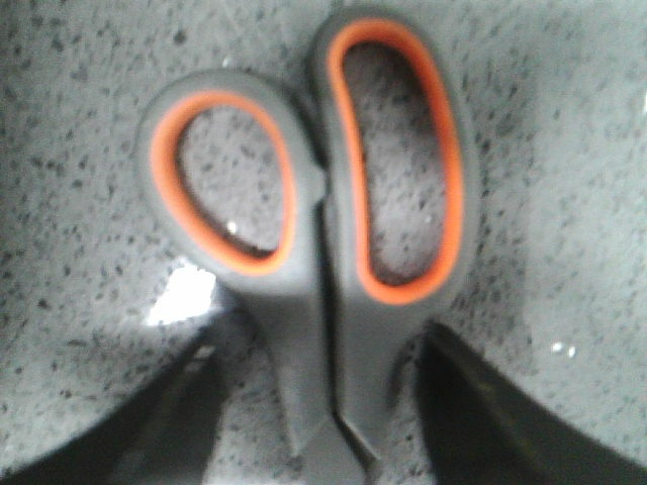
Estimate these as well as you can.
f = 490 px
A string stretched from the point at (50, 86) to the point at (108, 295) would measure 55 mm.
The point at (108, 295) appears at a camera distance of 129 mm.
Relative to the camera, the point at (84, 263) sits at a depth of 129 mm.
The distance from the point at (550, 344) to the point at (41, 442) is 136 mm.
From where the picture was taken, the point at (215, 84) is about 120 mm away.
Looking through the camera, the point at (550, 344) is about 130 mm away.
